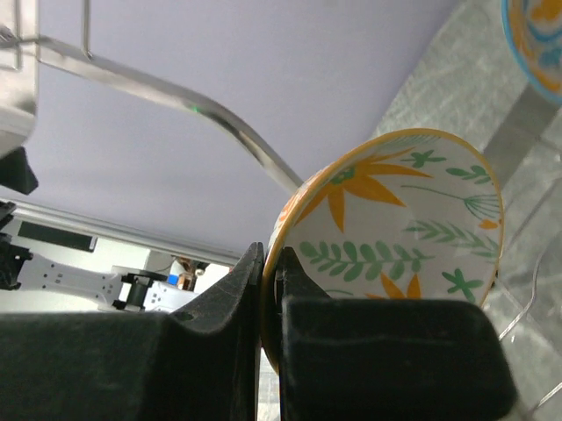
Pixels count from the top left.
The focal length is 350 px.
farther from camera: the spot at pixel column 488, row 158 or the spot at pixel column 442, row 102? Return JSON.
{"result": "spot at pixel column 442, row 102"}
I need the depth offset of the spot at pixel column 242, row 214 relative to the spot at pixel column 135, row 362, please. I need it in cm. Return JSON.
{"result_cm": 77.5}
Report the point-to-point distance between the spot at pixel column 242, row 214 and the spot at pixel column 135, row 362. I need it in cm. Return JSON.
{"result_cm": 78.0}
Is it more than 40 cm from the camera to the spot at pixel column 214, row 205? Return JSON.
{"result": true}
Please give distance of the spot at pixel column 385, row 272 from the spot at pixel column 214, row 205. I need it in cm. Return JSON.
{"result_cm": 64.6}
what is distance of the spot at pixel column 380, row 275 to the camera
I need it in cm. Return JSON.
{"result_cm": 18.5}
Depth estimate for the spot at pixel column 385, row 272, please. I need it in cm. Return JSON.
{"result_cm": 18.5}
